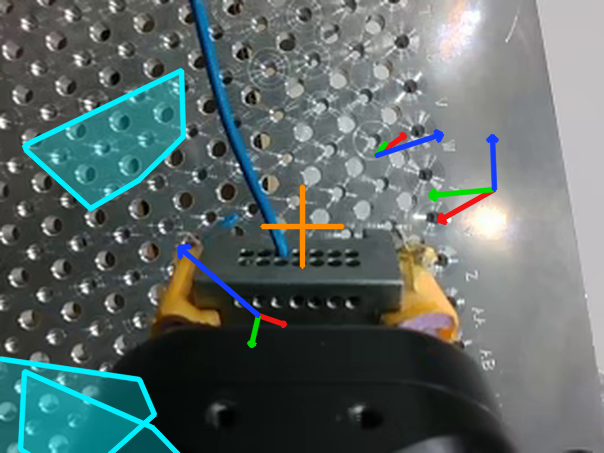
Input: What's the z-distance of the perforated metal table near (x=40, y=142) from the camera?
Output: 0.270 m.
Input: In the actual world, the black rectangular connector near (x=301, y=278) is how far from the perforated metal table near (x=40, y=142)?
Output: 0.203 m.
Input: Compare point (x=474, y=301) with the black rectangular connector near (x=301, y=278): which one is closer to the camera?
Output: The black rectangular connector near (x=301, y=278).
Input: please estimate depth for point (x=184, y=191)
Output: 0.269 m.
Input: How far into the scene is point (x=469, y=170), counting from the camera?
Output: 0.271 m.
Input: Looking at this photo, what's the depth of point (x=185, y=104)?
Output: 0.267 m.
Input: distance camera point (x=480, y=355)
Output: 0.274 m.
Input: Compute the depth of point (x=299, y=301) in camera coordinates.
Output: 0.119 m.
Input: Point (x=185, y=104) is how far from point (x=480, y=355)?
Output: 0.184 m.
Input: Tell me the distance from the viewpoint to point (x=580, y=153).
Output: 0.278 m.
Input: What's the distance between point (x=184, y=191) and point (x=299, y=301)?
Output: 0.163 m.
